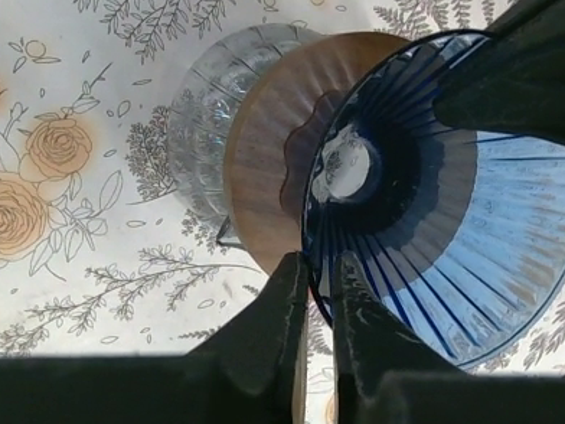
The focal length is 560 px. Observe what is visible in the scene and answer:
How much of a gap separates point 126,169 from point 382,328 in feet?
0.687

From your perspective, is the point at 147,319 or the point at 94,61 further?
the point at 147,319

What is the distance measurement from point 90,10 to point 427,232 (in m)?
0.178

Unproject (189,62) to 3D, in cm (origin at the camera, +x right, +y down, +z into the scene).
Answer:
(-4.5, -7.3, 27.5)

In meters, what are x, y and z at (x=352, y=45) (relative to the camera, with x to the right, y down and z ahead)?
(0.023, -0.056, 0.184)

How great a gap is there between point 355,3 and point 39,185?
0.183 meters

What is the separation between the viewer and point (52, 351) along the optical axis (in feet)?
0.950

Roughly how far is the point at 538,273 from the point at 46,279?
22.1 cm

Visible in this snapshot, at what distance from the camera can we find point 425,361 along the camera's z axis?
0.075 metres

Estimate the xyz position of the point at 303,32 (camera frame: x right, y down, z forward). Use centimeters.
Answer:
(1.1, -9.2, 28.4)

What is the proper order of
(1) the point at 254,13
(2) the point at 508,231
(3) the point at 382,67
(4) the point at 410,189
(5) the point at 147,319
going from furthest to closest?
(5) the point at 147,319
(1) the point at 254,13
(4) the point at 410,189
(2) the point at 508,231
(3) the point at 382,67

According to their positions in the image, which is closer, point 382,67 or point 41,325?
point 382,67

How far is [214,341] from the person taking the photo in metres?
0.091

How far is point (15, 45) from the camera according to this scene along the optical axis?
248 mm

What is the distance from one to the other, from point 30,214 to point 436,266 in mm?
187

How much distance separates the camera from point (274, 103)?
18.2 cm

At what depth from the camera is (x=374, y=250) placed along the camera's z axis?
0.652 feet

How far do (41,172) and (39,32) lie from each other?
62 mm

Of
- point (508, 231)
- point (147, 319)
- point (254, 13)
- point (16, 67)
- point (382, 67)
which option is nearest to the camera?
point (382, 67)

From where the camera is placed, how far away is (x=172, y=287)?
0.991ft

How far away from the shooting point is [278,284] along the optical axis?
4.62 inches

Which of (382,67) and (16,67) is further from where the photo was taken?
(16,67)

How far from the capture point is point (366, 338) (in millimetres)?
91
